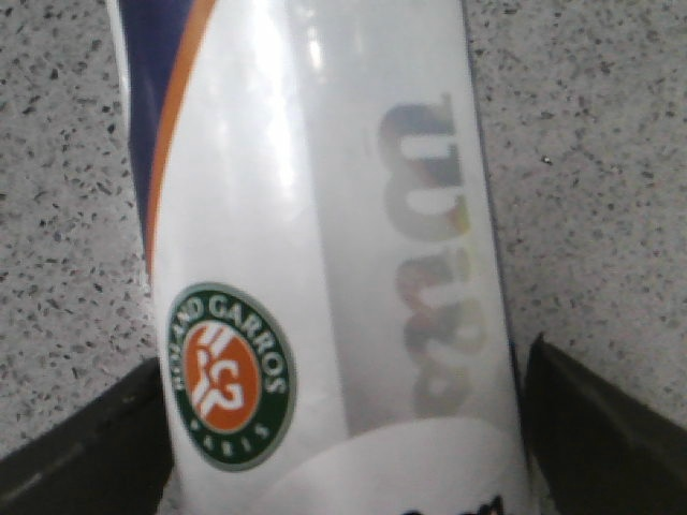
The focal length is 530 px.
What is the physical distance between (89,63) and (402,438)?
0.132 metres

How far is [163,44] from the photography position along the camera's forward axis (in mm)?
79

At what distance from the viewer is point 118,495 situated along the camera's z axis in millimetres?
89

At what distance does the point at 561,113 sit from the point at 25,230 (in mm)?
159

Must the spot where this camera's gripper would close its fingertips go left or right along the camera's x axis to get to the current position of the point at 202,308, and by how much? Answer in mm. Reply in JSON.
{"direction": "left", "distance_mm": 23}

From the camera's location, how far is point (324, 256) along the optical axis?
3.02 inches

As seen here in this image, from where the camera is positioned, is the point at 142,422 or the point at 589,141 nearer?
the point at 142,422

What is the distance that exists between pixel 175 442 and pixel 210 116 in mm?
54

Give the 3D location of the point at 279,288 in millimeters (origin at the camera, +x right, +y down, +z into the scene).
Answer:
(-9, 6, 77)

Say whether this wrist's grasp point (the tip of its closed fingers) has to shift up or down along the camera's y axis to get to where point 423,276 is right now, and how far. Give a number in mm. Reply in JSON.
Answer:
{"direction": "up", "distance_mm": 27}

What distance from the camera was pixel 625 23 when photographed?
0.163 m

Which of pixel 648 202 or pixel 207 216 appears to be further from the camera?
pixel 648 202

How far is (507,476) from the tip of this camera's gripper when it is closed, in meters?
0.038

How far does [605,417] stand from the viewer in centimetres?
8.4

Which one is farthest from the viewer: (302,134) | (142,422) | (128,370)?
(128,370)

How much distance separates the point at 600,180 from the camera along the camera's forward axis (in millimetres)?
163

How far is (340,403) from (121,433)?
1.57 inches

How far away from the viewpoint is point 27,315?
0.487ft

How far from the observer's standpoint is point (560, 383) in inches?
3.86

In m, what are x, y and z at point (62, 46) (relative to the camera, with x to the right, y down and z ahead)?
(-0.077, -0.055, 0.149)

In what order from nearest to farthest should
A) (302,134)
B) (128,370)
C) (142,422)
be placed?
(302,134) → (142,422) → (128,370)

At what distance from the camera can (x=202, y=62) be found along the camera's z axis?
0.077 m

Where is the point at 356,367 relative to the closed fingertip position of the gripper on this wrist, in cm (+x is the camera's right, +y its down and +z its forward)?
(-0.1, -1.4, -3.9)

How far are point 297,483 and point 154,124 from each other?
58mm

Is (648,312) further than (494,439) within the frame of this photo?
Yes

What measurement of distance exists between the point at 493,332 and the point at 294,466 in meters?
0.038

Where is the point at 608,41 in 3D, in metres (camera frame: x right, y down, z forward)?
(0.082, -0.062, 0.163)
